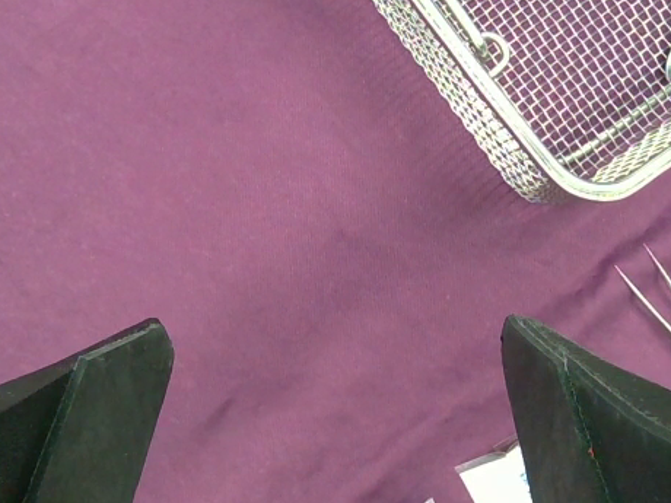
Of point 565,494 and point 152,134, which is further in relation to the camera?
point 152,134

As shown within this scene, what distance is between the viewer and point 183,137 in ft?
0.91

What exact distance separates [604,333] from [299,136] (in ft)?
0.58

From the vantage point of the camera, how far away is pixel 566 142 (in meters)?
0.27

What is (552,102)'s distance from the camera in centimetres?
27.2

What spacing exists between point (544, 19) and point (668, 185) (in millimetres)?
101

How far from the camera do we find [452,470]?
27.2cm

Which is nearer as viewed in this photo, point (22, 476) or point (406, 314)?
point (22, 476)

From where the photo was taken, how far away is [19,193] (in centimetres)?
27.8

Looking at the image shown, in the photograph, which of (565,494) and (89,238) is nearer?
(565,494)

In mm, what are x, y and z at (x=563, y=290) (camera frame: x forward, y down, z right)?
(271, 19, 111)

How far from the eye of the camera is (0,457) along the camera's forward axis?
0.08 metres

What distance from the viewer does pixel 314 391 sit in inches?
10.78

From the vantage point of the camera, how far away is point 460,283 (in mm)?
273

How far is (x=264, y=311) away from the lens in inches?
10.82

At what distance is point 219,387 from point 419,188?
0.14 meters

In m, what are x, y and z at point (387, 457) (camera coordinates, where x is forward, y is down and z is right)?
(0.272, 0.099, 0.025)

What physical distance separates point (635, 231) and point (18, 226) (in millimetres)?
297

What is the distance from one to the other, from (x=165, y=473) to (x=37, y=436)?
0.20 metres

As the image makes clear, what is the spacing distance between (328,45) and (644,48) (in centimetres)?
15.4

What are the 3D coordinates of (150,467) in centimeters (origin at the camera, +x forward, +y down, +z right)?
(27.5, 10.3, -8.8)
